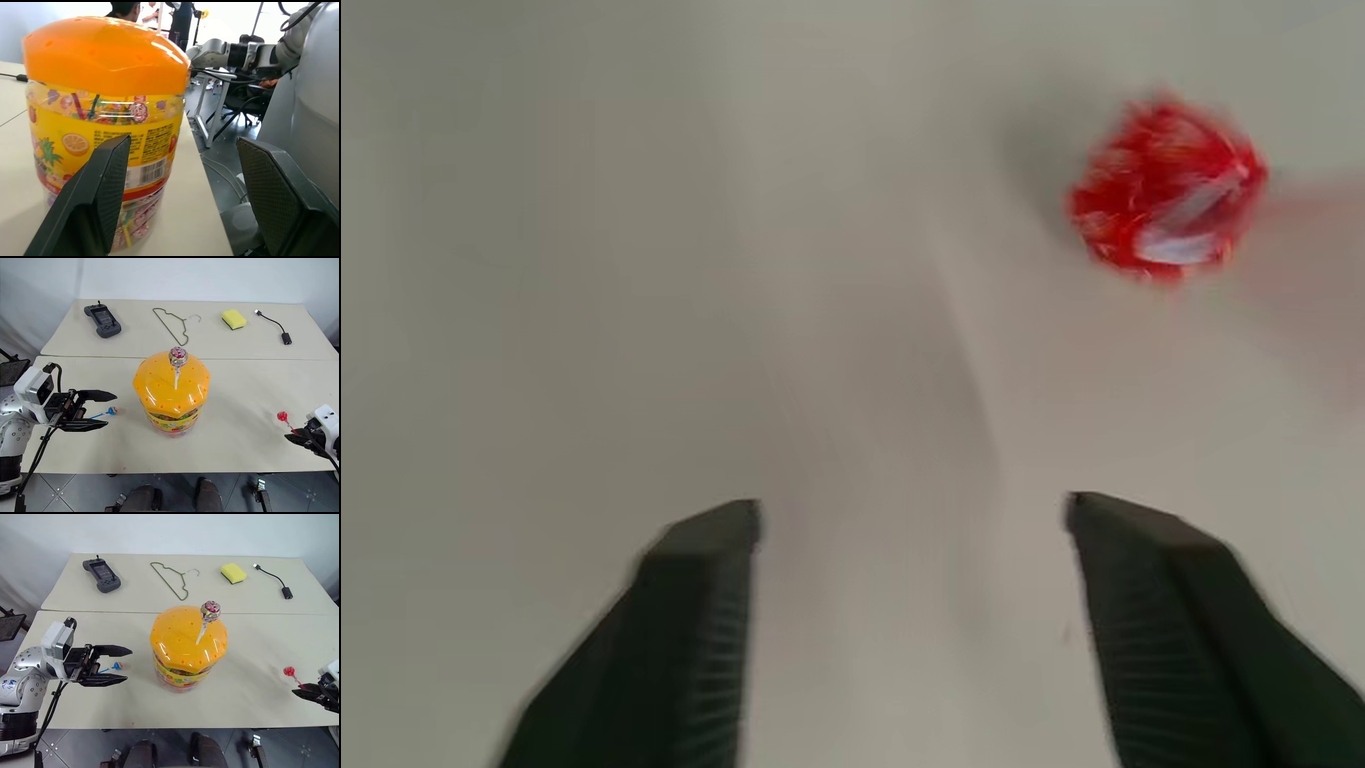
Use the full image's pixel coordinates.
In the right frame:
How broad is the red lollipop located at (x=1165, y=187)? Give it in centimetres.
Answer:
2.9 centimetres.
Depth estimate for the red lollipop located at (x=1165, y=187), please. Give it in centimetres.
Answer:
13.0 centimetres.
